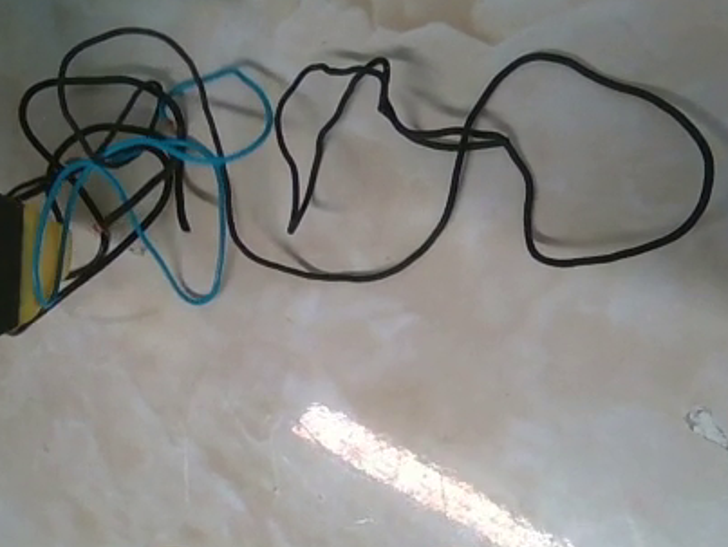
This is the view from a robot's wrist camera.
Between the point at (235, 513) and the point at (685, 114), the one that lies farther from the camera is the point at (235, 513).
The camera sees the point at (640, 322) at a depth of one hundred seventy-one millimetres.
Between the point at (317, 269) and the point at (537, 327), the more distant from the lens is the point at (317, 269).
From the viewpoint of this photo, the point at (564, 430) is one hundred seventy-nine millimetres away.
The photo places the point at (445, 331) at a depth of one hundred ninety-three millimetres.
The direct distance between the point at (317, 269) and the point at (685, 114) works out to one hundred two millimetres.
